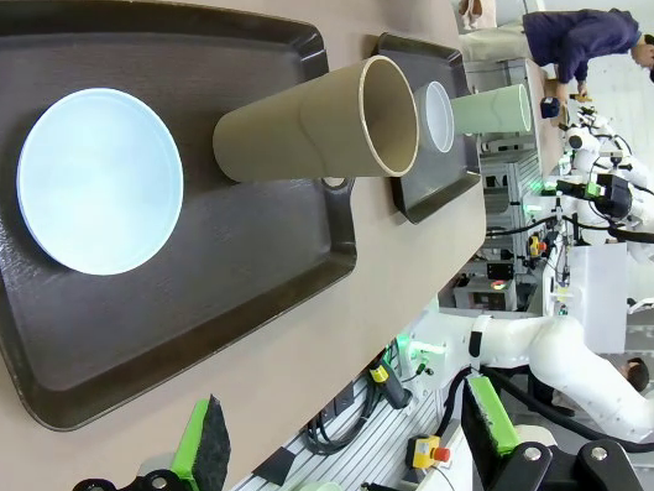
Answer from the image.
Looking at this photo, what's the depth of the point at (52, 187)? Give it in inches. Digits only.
9.5
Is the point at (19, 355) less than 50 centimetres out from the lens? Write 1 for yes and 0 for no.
1
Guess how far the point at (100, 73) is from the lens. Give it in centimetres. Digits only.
28.9
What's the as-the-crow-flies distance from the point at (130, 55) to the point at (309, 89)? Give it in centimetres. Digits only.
14.8
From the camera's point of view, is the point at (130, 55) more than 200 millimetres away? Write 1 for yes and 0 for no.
1
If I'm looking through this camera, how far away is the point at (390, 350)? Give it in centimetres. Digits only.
94.9
